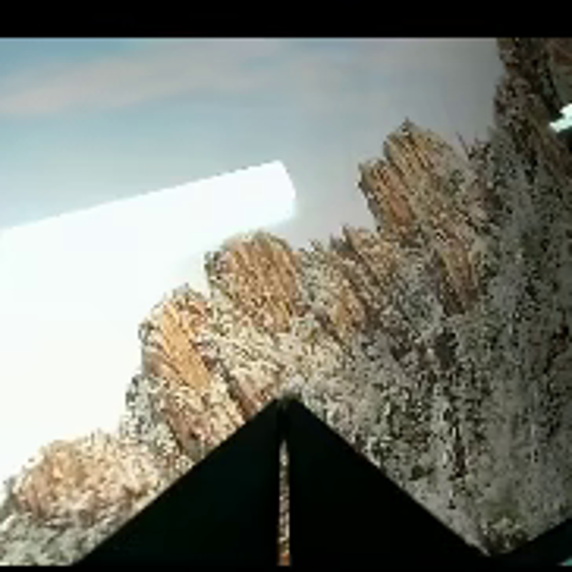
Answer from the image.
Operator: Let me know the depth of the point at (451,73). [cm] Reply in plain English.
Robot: 76.8 cm or so.
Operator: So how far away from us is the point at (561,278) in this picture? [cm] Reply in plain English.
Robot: It's roughly 73.6 cm from the lens.
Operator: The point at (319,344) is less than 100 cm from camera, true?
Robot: Yep.
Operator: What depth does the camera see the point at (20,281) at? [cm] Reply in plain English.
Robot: The point at (20,281) sits about 56.5 cm away.
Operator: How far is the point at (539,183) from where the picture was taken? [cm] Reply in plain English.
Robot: It's 76.3 cm away.
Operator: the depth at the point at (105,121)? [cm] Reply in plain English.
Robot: About 62.8 cm from the camera.
